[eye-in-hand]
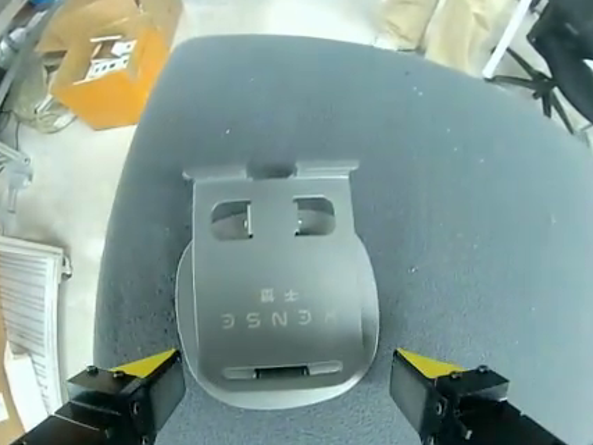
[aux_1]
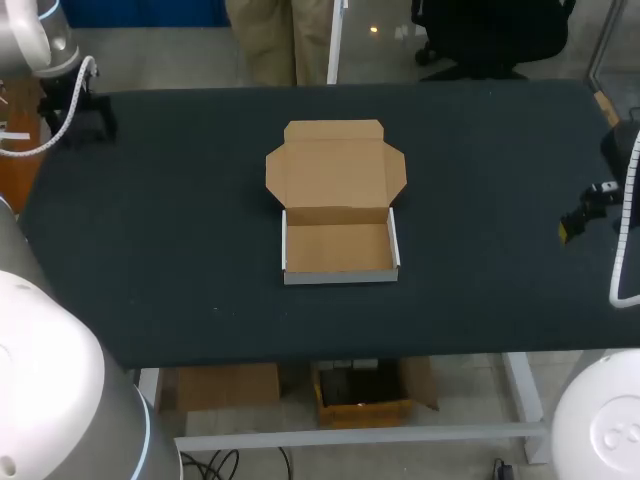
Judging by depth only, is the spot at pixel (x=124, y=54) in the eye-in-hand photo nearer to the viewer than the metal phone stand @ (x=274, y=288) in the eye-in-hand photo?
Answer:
no
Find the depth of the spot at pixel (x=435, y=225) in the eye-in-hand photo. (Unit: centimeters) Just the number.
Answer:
13.1
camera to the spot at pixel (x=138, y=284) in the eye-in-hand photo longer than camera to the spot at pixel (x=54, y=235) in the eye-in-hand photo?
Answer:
no
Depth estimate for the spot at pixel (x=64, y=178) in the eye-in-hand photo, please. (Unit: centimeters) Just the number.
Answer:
89.5
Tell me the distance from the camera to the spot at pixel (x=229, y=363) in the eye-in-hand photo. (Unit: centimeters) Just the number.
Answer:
9.2
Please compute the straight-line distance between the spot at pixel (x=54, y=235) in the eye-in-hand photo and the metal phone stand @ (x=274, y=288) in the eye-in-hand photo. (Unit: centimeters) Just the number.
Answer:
118.5
